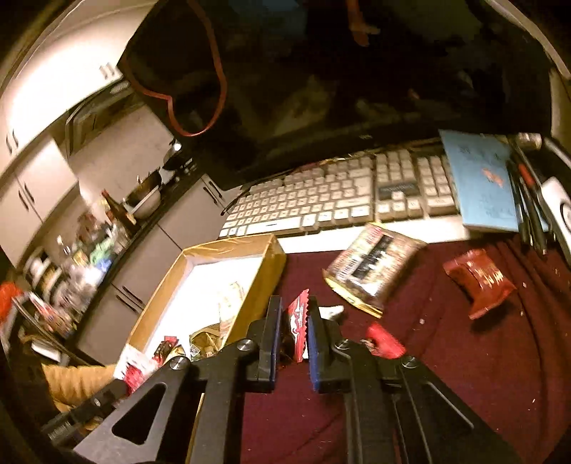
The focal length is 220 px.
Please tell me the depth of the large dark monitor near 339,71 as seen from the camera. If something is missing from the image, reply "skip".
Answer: The depth is 22.5 centimetres.
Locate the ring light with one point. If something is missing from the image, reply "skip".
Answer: skip
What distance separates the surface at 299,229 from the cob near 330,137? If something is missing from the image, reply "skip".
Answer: skip
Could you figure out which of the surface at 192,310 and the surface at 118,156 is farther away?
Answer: The more distant is the surface at 118,156.
